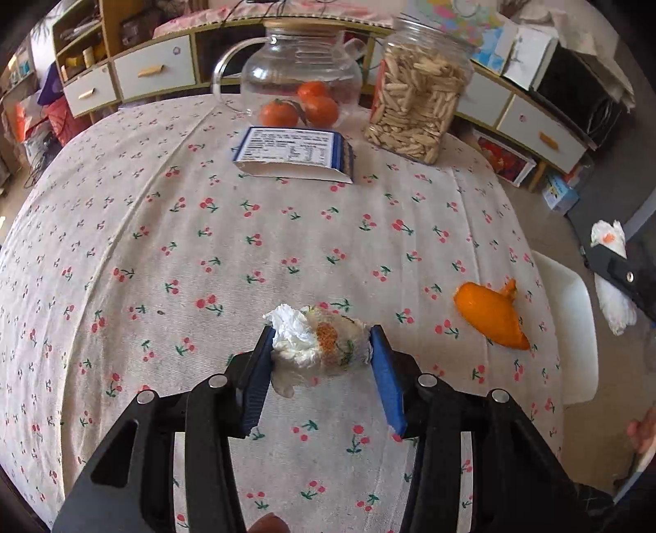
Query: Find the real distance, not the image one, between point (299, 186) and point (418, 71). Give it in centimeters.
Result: Roughly 15.5 cm.
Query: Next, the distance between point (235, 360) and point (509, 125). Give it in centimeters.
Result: Roughly 101.1 cm.
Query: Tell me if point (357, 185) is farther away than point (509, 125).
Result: Nope.
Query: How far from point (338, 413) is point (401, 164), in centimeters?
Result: Roughly 23.0 cm.
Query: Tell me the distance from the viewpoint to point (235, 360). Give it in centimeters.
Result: Roughly 8.8 cm.
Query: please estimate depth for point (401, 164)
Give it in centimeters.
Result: Roughly 23.5 cm.
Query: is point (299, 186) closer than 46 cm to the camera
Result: Yep.
